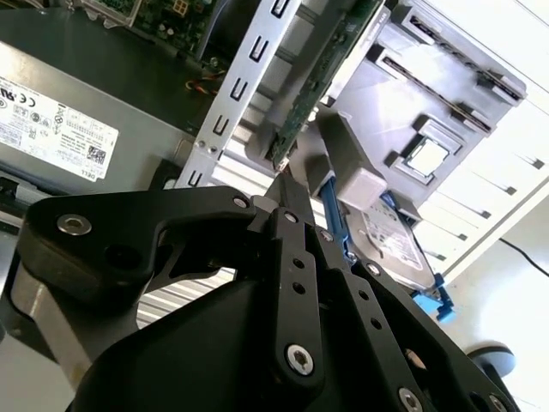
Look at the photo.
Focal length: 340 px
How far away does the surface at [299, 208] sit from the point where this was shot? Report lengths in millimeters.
approximately 137 mm
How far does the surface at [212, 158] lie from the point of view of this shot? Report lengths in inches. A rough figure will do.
approximately 8 in
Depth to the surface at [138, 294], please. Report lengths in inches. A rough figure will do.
approximately 3 in
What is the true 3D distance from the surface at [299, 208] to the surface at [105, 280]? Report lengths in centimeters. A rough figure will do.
approximately 9 cm
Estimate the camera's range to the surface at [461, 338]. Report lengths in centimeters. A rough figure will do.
approximately 181 cm
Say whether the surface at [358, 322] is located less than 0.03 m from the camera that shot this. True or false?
false
